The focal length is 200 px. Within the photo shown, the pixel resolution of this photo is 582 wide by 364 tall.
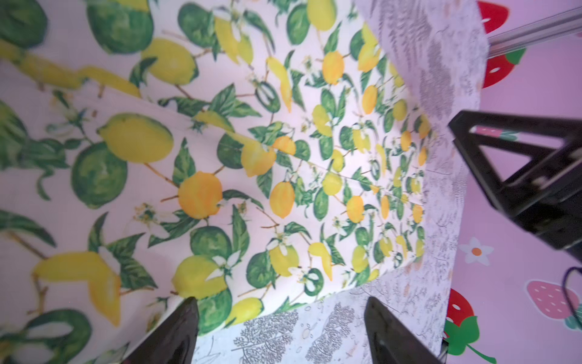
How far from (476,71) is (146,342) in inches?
24.77

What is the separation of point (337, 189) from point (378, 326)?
4.16 inches

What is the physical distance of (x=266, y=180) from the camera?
13.1cm

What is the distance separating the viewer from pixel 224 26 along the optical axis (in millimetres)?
108

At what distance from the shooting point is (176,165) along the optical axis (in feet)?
0.330

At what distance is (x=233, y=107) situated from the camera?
0.115m

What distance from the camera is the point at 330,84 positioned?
0.158m

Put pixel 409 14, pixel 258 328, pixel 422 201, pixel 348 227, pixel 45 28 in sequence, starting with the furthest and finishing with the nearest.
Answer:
pixel 422 201 → pixel 409 14 → pixel 348 227 → pixel 258 328 → pixel 45 28

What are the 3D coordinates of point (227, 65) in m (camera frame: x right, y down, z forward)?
(-0.031, -0.063, 0.111)

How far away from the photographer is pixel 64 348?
8.1 cm

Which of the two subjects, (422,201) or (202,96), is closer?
(202,96)

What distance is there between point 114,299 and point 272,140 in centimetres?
11.0

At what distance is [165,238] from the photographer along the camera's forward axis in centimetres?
10.1

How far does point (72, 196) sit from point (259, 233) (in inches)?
3.43

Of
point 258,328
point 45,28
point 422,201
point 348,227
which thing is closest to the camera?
point 45,28

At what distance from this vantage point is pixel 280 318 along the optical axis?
16.2 cm

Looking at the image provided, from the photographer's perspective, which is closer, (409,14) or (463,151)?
(463,151)

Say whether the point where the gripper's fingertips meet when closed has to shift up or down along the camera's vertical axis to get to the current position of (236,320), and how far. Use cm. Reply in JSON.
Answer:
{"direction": "down", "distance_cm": 2.4}

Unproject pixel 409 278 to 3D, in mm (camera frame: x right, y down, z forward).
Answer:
(199, 133, 320)

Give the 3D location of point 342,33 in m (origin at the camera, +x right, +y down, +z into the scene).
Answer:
(0.047, -0.115, 0.161)

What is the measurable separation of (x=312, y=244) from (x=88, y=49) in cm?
15.5

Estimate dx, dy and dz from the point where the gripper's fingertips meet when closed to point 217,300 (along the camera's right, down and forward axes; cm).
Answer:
(-3.8, 0.9, 2.0)

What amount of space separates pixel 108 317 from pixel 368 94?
0.231 meters

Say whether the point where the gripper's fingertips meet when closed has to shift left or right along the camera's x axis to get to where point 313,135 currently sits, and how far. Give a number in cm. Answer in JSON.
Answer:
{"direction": "right", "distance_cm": 2.2}

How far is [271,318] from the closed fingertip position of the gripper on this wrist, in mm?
76

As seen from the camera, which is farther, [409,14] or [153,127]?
[409,14]

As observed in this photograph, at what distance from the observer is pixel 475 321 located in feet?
1.613
